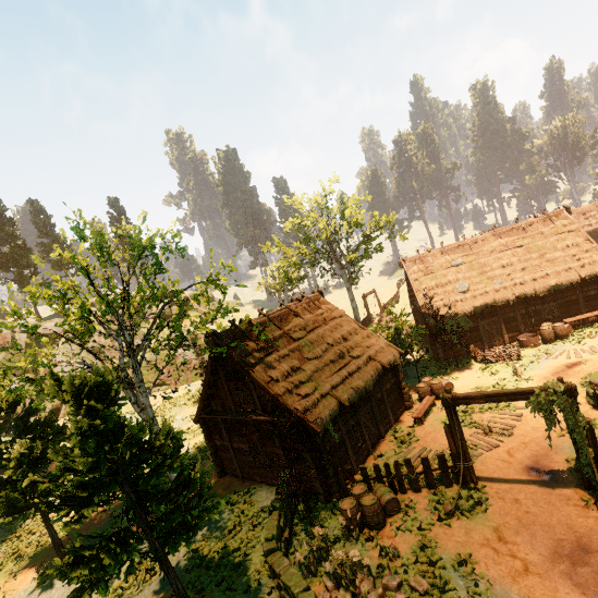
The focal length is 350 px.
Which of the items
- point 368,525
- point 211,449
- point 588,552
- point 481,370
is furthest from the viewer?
point 481,370

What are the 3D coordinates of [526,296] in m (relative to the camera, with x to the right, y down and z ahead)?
(15.86, -0.05, 23.95)

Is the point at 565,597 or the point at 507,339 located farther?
the point at 507,339

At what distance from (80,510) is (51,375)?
11.9 feet

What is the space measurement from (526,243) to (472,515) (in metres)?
21.4

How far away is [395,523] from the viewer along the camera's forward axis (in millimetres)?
11762

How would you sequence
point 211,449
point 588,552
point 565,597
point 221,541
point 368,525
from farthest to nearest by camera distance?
point 211,449 → point 221,541 → point 368,525 → point 588,552 → point 565,597

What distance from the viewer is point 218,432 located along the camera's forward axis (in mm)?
18510

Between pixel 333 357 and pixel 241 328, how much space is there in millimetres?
4783

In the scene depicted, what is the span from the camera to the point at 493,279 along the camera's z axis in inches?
982

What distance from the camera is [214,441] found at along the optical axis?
62.5 ft

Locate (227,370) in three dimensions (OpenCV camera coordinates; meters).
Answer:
(-3.58, 3.67, 17.36)

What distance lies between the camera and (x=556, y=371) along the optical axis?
18552 mm

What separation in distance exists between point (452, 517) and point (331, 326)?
10545 millimetres

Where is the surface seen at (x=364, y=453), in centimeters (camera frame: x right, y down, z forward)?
(312, 742, 1617)

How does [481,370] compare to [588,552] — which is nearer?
[588,552]

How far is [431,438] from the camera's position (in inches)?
635

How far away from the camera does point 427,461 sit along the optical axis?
1264cm

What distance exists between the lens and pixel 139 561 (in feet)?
46.6

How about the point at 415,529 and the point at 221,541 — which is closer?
the point at 415,529

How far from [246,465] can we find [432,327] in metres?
15.9

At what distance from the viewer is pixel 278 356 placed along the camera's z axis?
52.8ft

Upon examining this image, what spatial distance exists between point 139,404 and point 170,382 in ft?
78.6
